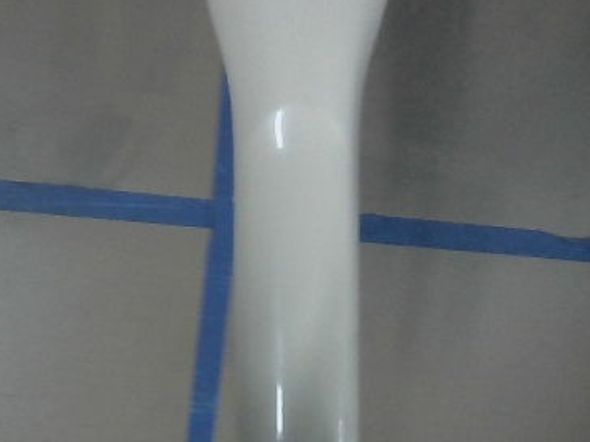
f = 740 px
1. In the actual world, the spot at <518, 151> is how far from the spot at <524, 180>?
11 mm.
2. What depth would a depth sensor at the camera report for the spot at <352, 92>?
A) 98 mm
B) 276 mm
C) 196 mm
D) 138 mm
D)
3. What's the distance from my viewpoint to the spot at <524, 180>?
A) 908 mm
B) 145 mm
C) 268 mm
D) 493 mm
C)
4. depth from camera for the spot at <176, 95>
A) 119 mm
B) 238 mm
B)
5. depth of the spot at <52, 352>
A) 174 mm
B) 252 mm
B)
6. 400 mm: is the spot at <518, 151> farther than that from the camera?
A) No
B) Yes
A)
